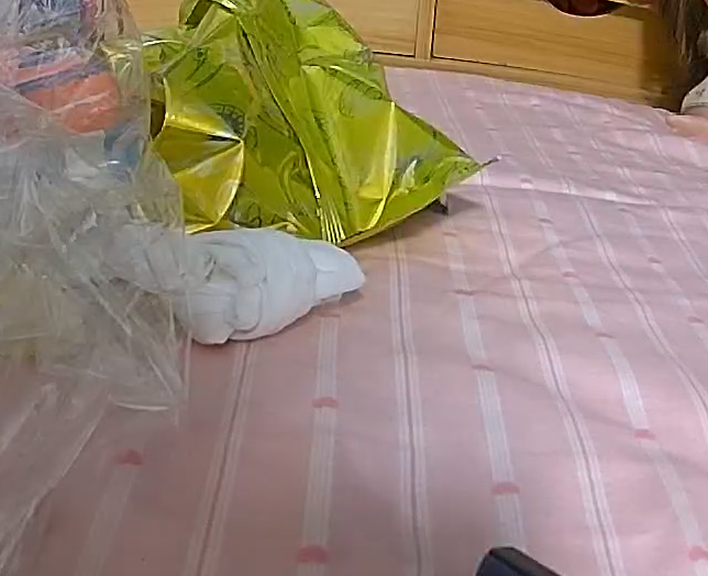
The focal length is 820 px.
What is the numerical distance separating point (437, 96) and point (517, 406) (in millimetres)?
350

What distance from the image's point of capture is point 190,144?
0.27m

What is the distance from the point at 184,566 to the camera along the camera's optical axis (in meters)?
0.15

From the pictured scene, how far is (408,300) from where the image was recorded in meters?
0.26

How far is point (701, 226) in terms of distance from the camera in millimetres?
367

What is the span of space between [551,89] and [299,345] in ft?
1.44

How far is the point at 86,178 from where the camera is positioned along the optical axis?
0.504 feet

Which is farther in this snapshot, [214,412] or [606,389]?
[606,389]

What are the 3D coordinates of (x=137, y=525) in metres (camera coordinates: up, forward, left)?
(-0.050, 0.161, 0.044)

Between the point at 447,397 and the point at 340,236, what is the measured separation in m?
0.09

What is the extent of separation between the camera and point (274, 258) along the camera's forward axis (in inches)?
9.22

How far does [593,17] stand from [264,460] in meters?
0.56

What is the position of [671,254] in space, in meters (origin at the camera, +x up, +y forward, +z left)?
(0.016, 0.332, -0.136)

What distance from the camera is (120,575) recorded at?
0.486 feet

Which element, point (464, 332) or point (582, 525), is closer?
point (582, 525)

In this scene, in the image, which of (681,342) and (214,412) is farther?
(681,342)

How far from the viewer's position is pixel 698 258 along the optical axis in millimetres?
334

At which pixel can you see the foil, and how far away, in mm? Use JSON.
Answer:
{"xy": [297, 121], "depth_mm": 293}
